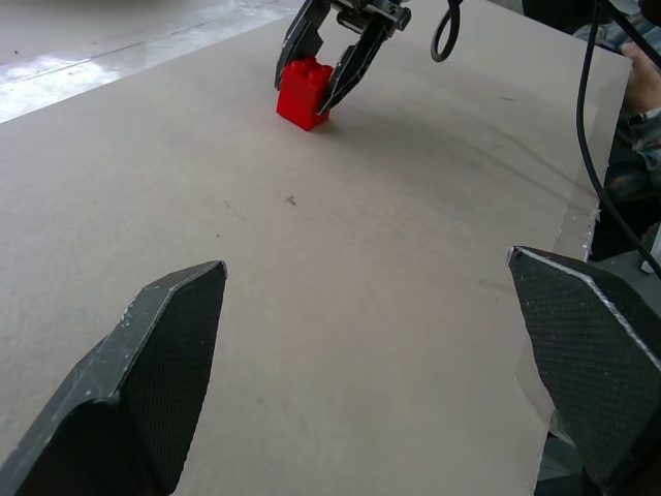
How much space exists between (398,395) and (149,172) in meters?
0.191

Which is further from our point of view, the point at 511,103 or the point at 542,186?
the point at 511,103

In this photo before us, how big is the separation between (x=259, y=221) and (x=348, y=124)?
129 millimetres

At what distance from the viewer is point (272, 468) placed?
5.99 inches

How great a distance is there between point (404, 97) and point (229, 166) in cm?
18.5

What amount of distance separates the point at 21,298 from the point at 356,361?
0.504 ft

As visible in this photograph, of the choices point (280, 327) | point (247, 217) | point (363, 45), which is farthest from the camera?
point (363, 45)

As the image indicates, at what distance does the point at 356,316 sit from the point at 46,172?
0.638ft

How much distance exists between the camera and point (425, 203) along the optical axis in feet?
0.900

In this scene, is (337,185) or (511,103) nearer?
(337,185)

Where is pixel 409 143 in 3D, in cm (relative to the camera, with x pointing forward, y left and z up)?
(31.7, -6.1, 8.4)

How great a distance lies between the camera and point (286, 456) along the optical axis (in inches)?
6.14

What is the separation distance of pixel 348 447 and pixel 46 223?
18.5 centimetres

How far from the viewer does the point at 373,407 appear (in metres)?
0.175

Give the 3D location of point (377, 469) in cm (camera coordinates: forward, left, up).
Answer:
(15.9, -1.8, -8.7)

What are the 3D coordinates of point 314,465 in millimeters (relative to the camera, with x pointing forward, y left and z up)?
(156, 6, -83)

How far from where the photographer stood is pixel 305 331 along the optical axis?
19.4 cm

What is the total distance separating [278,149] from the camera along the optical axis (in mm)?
283

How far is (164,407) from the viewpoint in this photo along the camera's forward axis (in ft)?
0.221

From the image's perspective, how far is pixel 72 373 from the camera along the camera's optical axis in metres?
0.061

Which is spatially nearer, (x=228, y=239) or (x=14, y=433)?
(x=14, y=433)

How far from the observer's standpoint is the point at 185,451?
7.4 cm

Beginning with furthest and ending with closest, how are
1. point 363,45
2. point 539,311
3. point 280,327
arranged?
point 363,45
point 280,327
point 539,311
